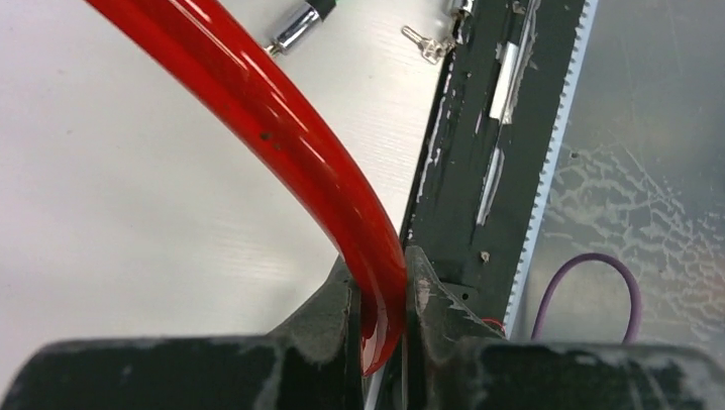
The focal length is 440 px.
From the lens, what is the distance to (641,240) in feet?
1.421

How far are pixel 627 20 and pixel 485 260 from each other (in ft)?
0.887

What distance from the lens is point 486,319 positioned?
0.399 meters

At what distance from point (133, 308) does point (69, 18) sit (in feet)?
0.732

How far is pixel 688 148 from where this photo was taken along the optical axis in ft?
1.410

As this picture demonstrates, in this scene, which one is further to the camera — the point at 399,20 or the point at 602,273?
the point at 602,273

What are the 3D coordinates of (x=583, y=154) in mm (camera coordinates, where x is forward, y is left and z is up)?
(409, -215, 50)

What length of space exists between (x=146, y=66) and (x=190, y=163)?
3.11 inches

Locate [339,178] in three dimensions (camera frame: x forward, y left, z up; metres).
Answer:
(0.081, 0.004, 0.005)

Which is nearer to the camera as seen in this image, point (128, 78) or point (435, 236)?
point (128, 78)

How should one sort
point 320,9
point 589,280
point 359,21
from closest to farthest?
1. point 320,9
2. point 359,21
3. point 589,280

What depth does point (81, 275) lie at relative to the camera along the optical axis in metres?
0.351

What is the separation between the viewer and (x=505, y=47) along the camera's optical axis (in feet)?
1.264

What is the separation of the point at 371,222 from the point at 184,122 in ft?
0.994

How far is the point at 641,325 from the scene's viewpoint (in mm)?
447

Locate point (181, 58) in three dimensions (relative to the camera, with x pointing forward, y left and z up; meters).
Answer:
(0.064, 0.026, 0.021)

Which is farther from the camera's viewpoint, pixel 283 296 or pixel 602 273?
pixel 602 273

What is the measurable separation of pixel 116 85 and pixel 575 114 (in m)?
0.394

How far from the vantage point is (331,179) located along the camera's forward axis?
0.264ft

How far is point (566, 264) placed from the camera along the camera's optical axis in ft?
1.377

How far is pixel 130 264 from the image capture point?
1.169ft

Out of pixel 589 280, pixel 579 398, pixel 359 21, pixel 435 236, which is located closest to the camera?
pixel 579 398
